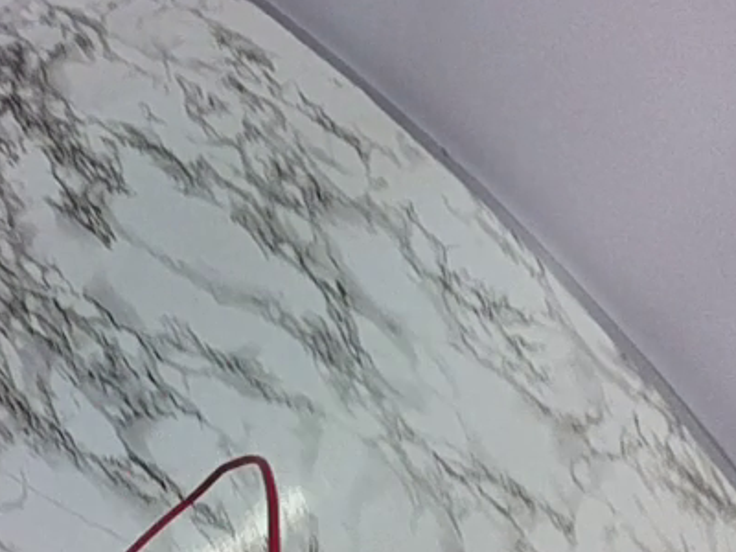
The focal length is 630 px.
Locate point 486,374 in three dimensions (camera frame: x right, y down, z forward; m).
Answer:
(0.093, 0.075, 0.486)

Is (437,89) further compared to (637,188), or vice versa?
(437,89)

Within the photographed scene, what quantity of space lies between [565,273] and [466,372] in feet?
0.565

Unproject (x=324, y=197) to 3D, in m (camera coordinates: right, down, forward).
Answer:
(-0.036, -0.067, 0.539)

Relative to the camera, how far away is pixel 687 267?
0.507 m

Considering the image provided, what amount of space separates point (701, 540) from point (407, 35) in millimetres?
541

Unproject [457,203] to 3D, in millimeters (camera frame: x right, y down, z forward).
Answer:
(84, -68, 589)

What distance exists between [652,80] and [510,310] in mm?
226

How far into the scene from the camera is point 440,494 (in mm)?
415

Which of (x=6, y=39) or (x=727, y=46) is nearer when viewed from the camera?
(x=727, y=46)

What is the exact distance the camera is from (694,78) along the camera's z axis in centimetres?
43.6

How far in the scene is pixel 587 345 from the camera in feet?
1.776

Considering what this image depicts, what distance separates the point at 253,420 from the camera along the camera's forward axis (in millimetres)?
402

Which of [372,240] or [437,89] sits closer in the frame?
[372,240]

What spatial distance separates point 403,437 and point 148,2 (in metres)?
0.540

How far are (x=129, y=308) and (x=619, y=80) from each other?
0.421 meters

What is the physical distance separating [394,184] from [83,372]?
0.321 metres

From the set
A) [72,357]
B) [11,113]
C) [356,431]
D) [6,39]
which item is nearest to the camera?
[72,357]

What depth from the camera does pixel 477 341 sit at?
502 mm

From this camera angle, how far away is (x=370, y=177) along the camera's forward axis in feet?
1.874

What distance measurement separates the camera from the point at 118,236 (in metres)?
0.451

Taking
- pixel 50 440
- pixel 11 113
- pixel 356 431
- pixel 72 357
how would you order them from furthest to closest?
pixel 11 113
pixel 356 431
pixel 72 357
pixel 50 440

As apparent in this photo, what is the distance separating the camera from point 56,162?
47.2 centimetres
